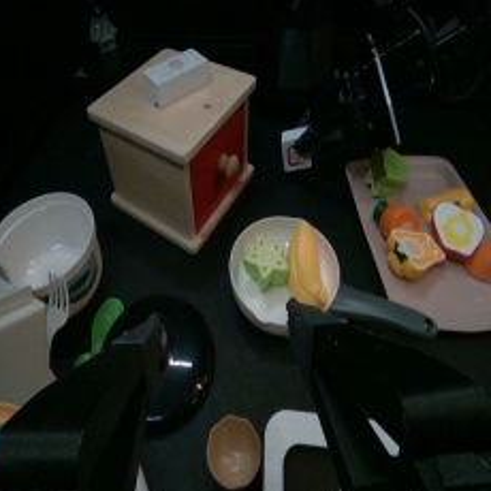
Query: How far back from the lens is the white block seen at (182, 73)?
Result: approx. 38.6 cm
